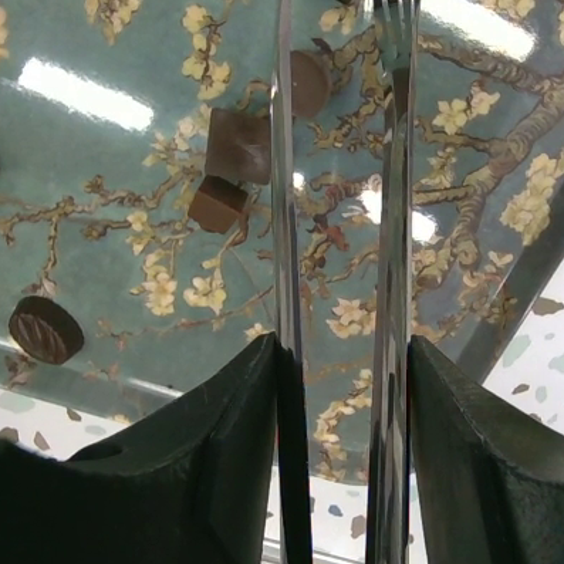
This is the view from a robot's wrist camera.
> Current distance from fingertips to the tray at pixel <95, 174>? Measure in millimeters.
158 mm
